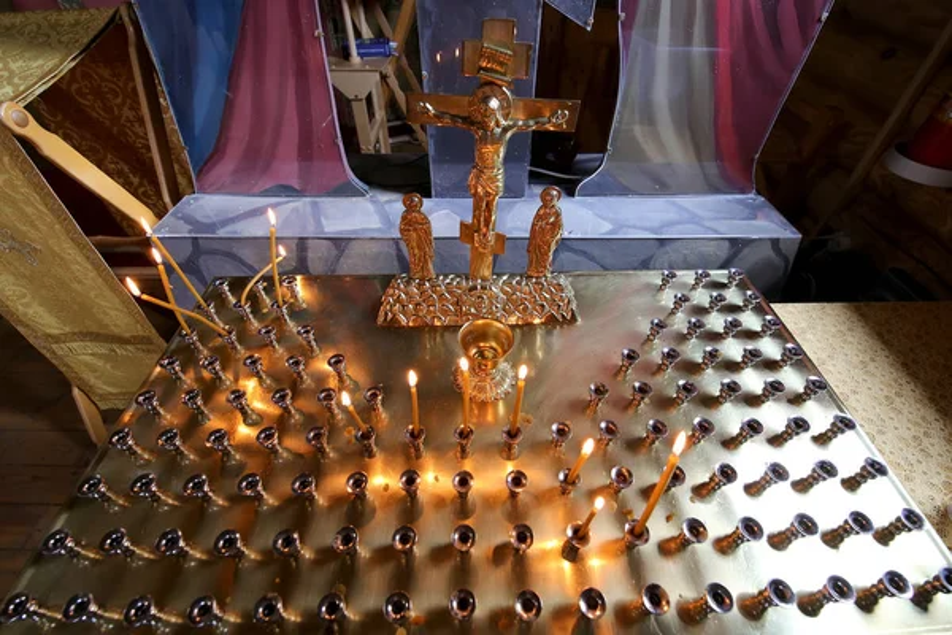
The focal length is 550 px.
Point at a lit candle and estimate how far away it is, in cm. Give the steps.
Location: (662, 483)
Opposite edges: (637, 534), (684, 434)
Size in pixels = √((684 - 637)² + (534 - 434)²) = 110 px
Real size ≈ 8.5 cm
Distance from the camera = focal length · real size / size in pixels = 550 · 8.5 / 110 = 42.5 cm
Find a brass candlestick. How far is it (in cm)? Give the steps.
Location: (486, 359)
Opposite edges: (484, 319), (487, 400)
Size in pixels = √((487 - 484)² + (400 - 319)²) = 81 px
Real size ≈ 8.5 cm
Distance from the camera = focal length · real size / size in pixels = 550 · 8.5 / 81 = 57.7 cm
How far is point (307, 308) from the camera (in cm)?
66.6
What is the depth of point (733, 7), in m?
0.83
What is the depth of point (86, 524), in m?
0.47
